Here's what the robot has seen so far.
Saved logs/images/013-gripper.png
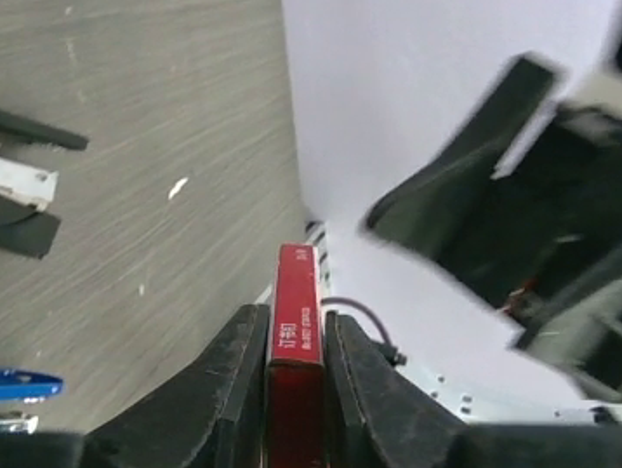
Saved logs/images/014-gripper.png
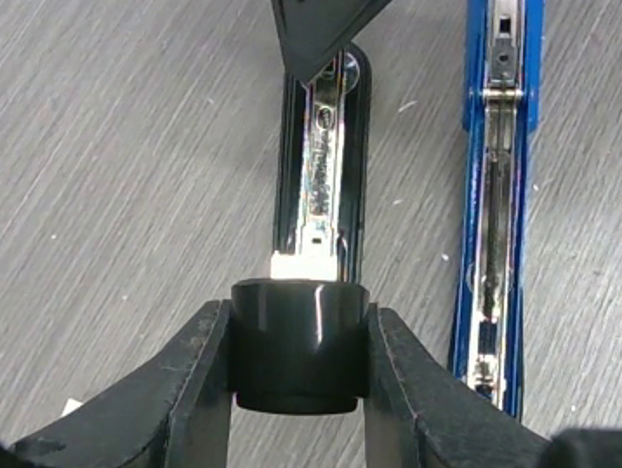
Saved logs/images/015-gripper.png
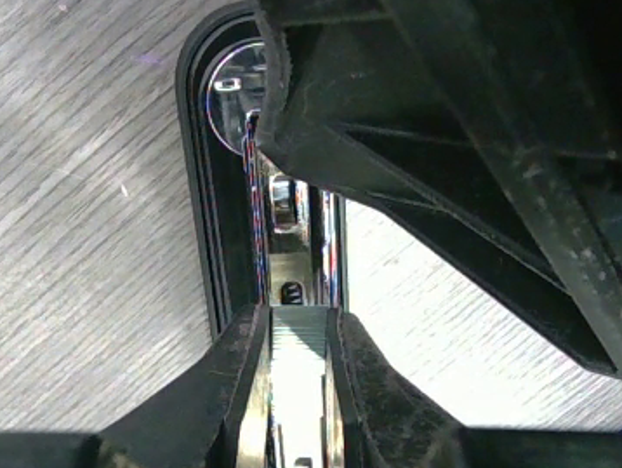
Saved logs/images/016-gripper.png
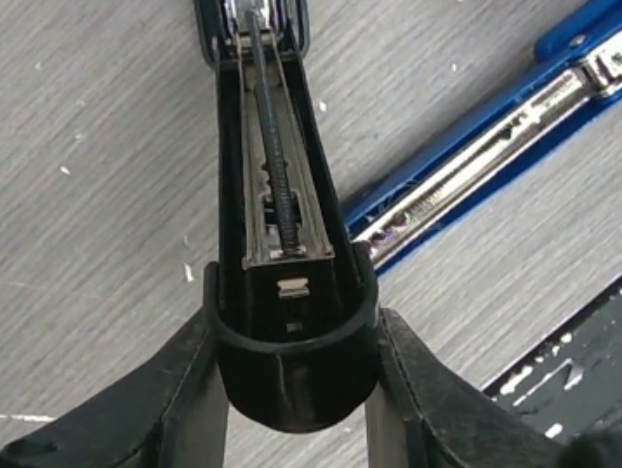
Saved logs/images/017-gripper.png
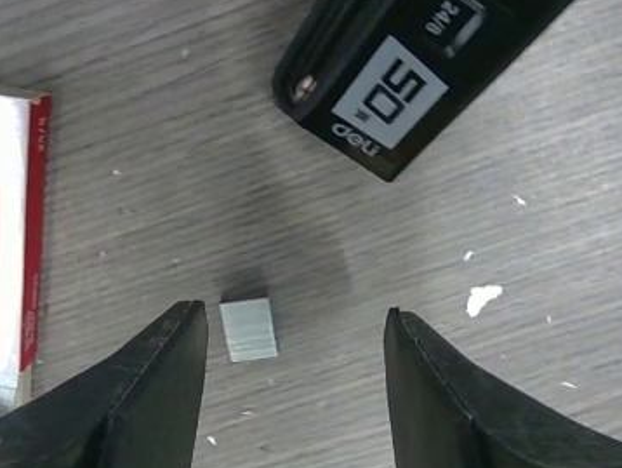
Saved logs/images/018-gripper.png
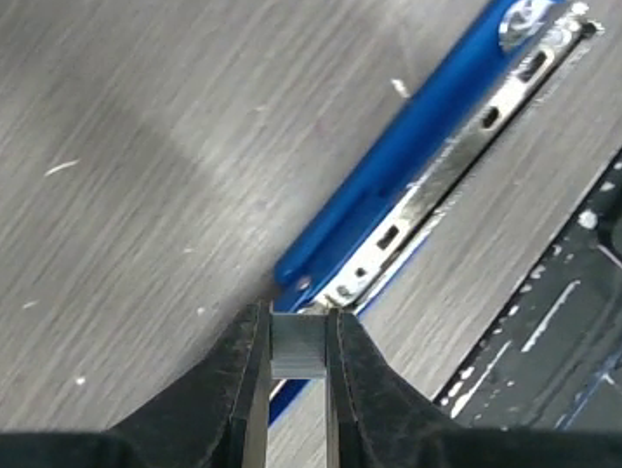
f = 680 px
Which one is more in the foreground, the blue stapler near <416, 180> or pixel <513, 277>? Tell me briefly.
The nearer one is the blue stapler near <416, 180>.
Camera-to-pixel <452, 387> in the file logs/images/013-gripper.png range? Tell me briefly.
About 23.1 inches.
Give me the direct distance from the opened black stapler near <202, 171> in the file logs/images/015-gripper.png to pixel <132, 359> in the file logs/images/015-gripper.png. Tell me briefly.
approx 2.3 inches
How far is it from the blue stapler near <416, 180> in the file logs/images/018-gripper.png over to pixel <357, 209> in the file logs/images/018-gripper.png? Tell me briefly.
Somewhere around 1.0 inches.
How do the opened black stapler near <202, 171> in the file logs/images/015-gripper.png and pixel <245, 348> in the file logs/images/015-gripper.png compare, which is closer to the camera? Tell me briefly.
Pixel <245, 348> in the file logs/images/015-gripper.png, I think.
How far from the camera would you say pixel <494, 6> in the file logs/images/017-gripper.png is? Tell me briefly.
That's 4.0 inches.
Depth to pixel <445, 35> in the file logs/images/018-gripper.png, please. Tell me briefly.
10.1 inches, roughly.
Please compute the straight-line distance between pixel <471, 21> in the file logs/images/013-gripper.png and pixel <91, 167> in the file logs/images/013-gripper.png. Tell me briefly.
18.9 inches
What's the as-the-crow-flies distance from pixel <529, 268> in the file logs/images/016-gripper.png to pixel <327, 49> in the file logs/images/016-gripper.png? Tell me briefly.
Around 4.5 inches, point to point.
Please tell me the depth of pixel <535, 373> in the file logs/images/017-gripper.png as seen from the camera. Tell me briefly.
Somewhere near 7.3 inches.
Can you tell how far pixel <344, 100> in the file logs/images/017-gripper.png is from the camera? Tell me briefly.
Pixel <344, 100> in the file logs/images/017-gripper.png sits about 4.8 inches away.
